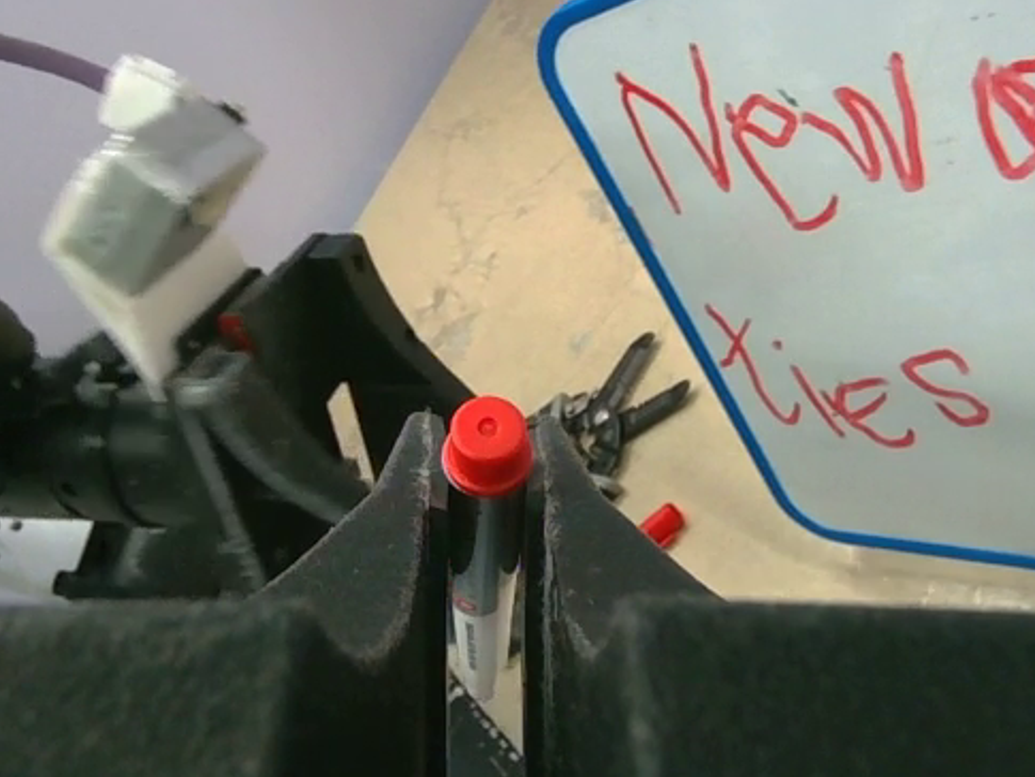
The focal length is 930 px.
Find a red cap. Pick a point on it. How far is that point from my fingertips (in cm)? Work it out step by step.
Where the fingertips would meet: at (487, 501), depth ≈ 14.8 cm
Red cap: at (491, 440), depth ≈ 12.0 cm
Forward = object depth − fingertip depth = 12.0 − 14.8 = -2.8 cm
Right of the fingertips ≈ 0.1 cm
Down from the fingertips ≈ -1.3 cm
Total distance = √(forward² + right² + down²) = √((-2.8)² + 0.1² + (-1.3)²) = 3.1 cm
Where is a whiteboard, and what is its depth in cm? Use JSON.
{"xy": [976, 112], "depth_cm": 20.2}
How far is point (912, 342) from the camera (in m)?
0.254
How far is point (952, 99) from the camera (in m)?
0.203
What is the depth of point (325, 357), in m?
0.305
